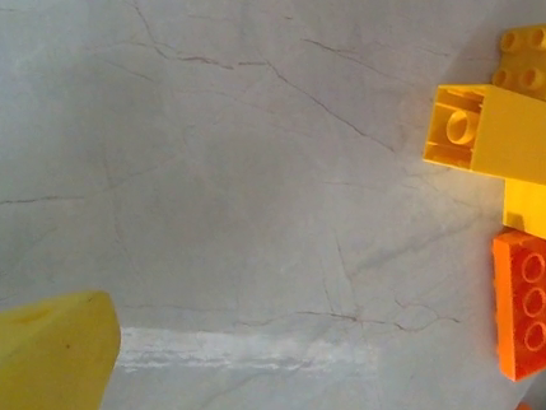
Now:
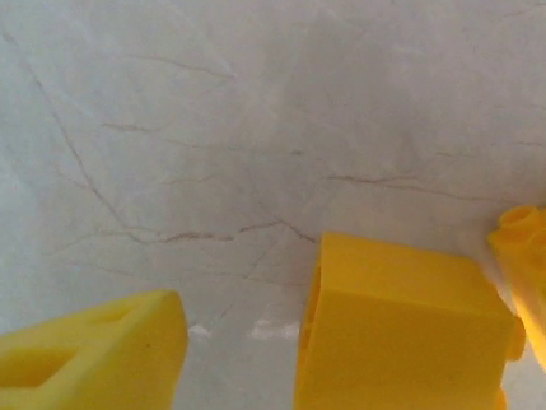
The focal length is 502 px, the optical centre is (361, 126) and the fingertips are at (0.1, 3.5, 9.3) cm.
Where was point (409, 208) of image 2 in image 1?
[350, 72]
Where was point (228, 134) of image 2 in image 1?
out of view
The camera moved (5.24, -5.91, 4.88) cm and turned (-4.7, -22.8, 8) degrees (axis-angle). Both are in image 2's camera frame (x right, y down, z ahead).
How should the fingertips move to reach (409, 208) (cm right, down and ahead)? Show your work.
In image 1: (350, 72)
Lens distortion: small
With the camera's turn undone = (350, 72) rotated by (4.7, 22.8, -8) degrees = (548, 11)
Disparity in y = 11 − 208 = -197 px
Pixels from centre = 11 − 126 = -115 px
Depth = (focal length × move down − pixels from centre × move ahead) / disparity = (502 × (-5.91) − (-115) × 4.88) / (-197) = (-2966.82 − (-561.2)) / (-197) = -2405.62 / (-197) = 12.2 cm
Right of the camera = (x − centre x) × depth / focal length = (409 − 361) × 12.2 / 502 = 1.2 cm
Down from the camera = (y − centre y) × depth / focal length = (208 − 126) × 12.2 / 502 = 2.0 cm
Offset = (right, down, depth) − fingertips = (1.2, 2.0, 12.2) − (0.1, 3.5, 9.3) = (1.1, -1.5, 2.9) cm
Would the fingertips close on that exact spot? no
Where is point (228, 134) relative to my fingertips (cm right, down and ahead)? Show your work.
In image 1: out of view, so can't triangulate
Depth by eye ≈ 11.8 cm
Right of the camera = (x − centre x) × depth / focal length = (228 − 361) × 11.8 / 502 = -3.1 cm
Down from the camera = (y − centre y) × depth / focal length = (134 − 126) × 11.8 / 502 = 0.2 cm
Offset = (right, down, depth) − fingertips = (-3.1, 0.2, 11.8) − (0.1, 3.5, 9.3) = (-3.2, -3.3, 2.5) cm
Would the fingertips close on that exact spot? no
